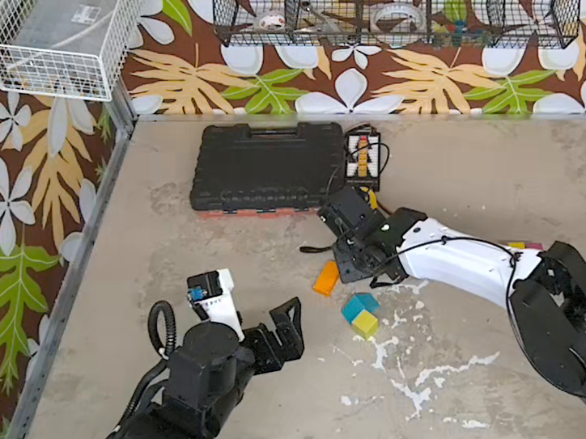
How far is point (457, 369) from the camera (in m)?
0.900
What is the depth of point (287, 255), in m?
1.021
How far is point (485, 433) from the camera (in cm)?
84.6
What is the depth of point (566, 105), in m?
1.246
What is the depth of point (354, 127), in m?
1.207
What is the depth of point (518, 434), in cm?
83.8
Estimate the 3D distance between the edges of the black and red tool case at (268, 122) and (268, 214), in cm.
21.4
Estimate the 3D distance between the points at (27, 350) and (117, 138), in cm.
47.6
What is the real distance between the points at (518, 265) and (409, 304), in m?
0.384
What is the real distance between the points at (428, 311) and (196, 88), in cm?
65.9
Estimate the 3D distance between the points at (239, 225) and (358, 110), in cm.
36.5
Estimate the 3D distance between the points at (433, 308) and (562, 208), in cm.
32.5
